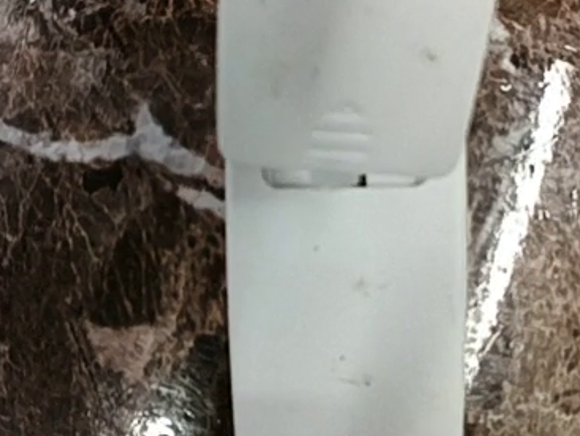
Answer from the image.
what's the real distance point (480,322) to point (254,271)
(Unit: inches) about 1.9 inches
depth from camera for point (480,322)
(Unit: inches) about 3.8 inches
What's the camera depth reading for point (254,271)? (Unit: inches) about 3.0 inches
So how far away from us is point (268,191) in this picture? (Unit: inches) about 3.0 inches
